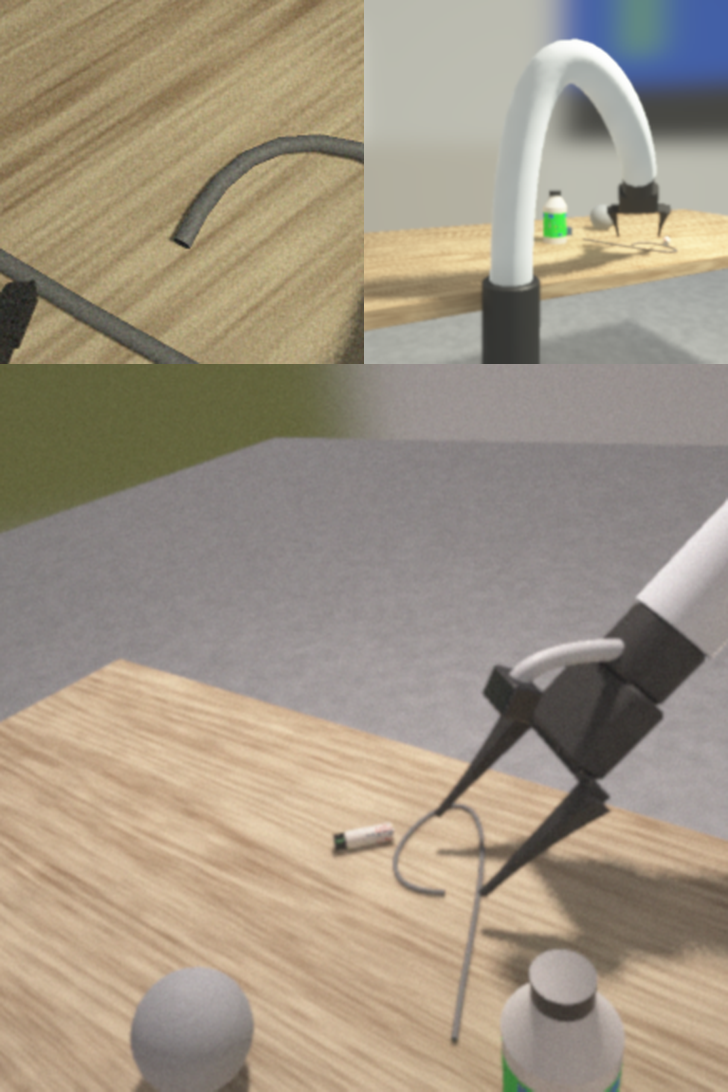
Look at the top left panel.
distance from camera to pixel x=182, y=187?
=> 0.164 meters
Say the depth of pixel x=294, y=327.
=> 0.150 meters
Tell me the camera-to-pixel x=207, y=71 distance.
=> 0.179 meters
